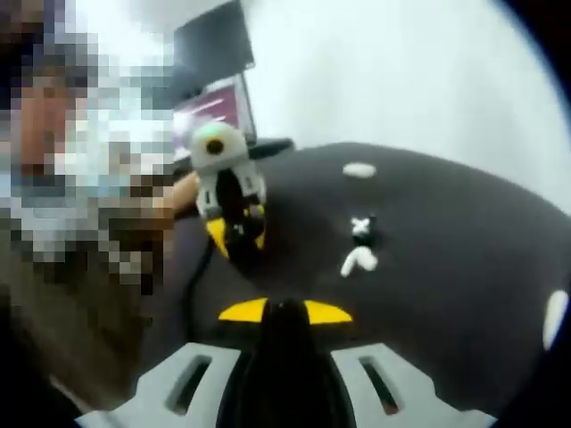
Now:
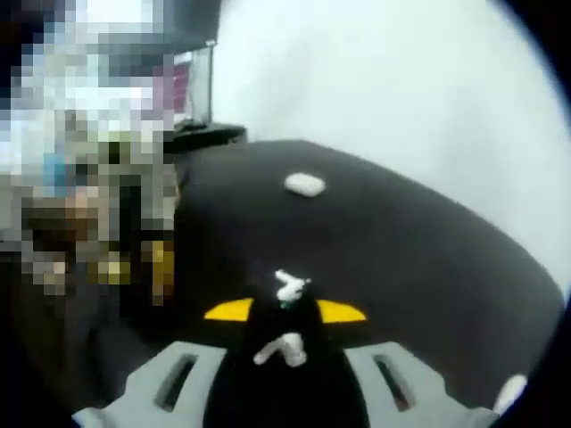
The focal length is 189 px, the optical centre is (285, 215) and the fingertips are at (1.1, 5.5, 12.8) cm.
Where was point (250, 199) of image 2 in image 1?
[317, 184]
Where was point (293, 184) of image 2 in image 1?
[350, 171]
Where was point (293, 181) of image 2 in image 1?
[348, 169]
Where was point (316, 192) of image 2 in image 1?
[369, 174]
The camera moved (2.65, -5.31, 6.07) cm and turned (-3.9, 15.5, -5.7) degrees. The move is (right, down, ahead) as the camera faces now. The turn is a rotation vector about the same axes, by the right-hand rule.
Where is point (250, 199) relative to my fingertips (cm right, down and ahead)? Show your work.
In image 1: (317, 184)
Lens distortion: small
Without the rotation = (317, 184) rotated by (3.9, -15.5, 5.7) degrees = (269, 172)
Disparity in y = 172 - 199 = -27 px
Pixels from centre = 172 - 215 = -43 px
Depth = (focal length * move down - pixels from centre * move ahead) / disparity = (189 * (-5.31) - (-43) * 6.07) / (-27) = (-1003.59 - (-261.01)) / (-27) = -742.58 / (-27) = 27.5 cm
Right of the camera = (x - centre x) * depth / focal length = (250 - 285) * 27.5 / 189 = -5.1 cm
Down from the camera = (y - centre y) * depth / focal length = (199 - 215) * 27.5 / 189 = -2.3 cm
From the fingertips = (right, down, depth) - fingertips = (-5.1, -2.3, 27.5) - (1.1, 5.5, 12.8) = (-6.2, -7.8, 14.7) cm
Would the fingertips close on that exact spot? no
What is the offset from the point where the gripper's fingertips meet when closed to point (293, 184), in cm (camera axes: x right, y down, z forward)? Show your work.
In image 1: (350, 171)
Lens distortion: too large to triangulate
Depth by eye: about 29.8 cm
Right of the camera: about 1.3 cm
Down from the camera: about -5.1 cm
From the fingertips = (right, down, depth) - fingertips = (1.3, -5.1, 29.8) - (1.1, 5.5, 12.8) = (0.2, -10.6, 17.0) cm
Would the fingertips close on that exact spot? no
